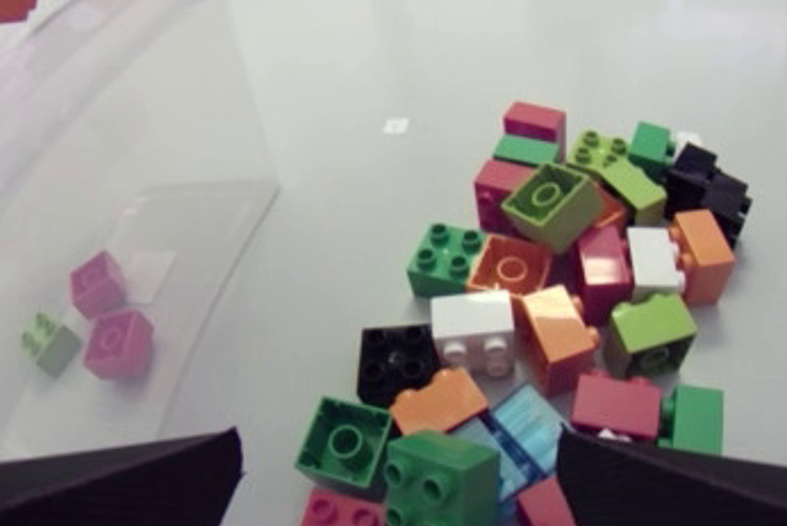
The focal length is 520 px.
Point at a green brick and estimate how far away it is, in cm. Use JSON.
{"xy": [442, 470], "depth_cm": 14.4}
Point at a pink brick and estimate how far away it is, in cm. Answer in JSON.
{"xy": [117, 351], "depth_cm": 20.0}
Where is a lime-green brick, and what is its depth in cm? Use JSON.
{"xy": [653, 326], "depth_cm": 17.9}
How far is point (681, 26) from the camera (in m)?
0.364
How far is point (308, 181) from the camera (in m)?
0.322
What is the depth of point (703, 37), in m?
0.349
